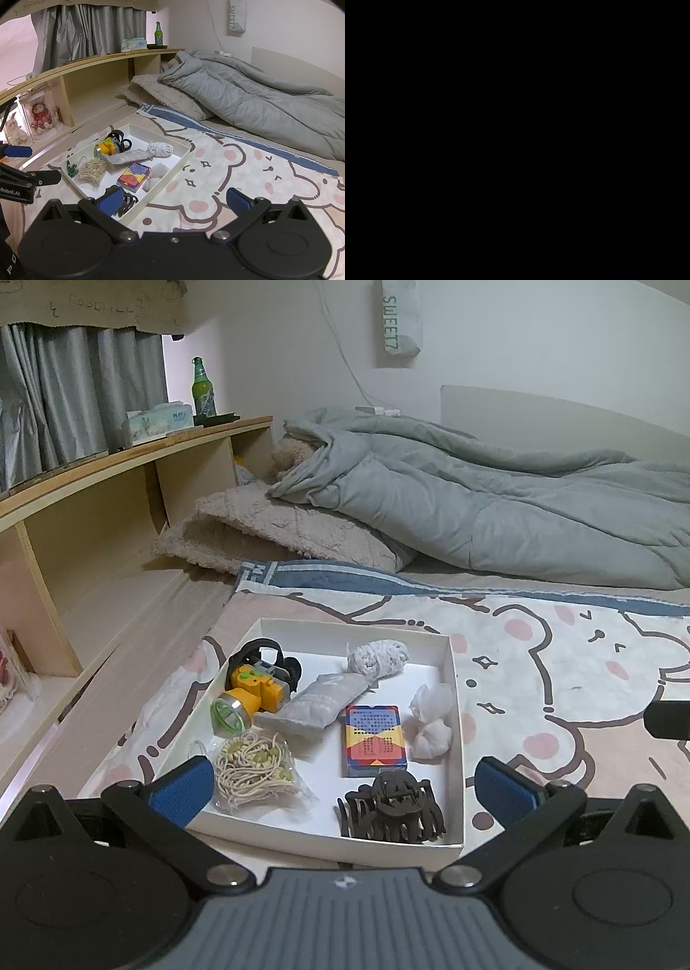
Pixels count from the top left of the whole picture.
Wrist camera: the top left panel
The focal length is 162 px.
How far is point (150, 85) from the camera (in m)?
0.74
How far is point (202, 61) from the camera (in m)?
0.82
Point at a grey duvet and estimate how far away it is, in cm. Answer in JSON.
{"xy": [248, 92], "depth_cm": 72.8}
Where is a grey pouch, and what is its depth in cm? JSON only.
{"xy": [127, 158], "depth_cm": 45.3}
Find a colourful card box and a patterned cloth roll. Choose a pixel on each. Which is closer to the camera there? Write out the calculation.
Colourful card box: at (133, 176), depth ~ 41.9 cm
Patterned cloth roll: at (160, 150), depth ~ 50.9 cm
Depths: 41.9 < 50.9
Answer: colourful card box
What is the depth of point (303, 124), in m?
0.56
